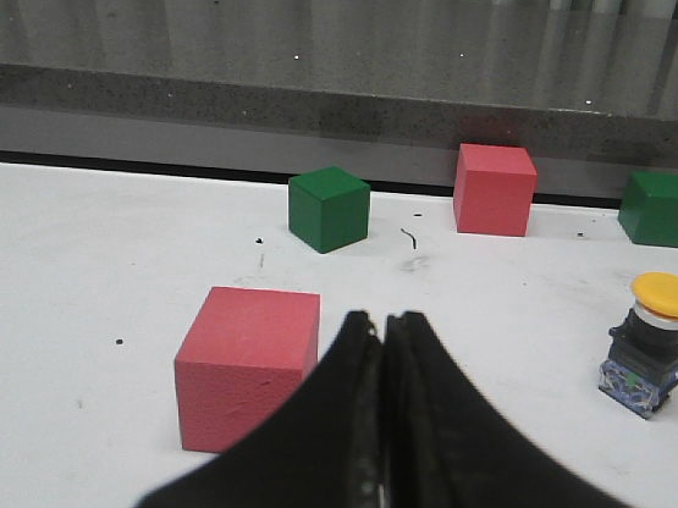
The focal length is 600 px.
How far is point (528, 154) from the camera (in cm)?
56.4
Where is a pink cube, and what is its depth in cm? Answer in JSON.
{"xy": [248, 349], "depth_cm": 28.0}
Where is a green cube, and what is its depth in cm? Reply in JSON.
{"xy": [326, 199], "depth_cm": 45.5}
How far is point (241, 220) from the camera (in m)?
0.514
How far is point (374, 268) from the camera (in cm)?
46.5
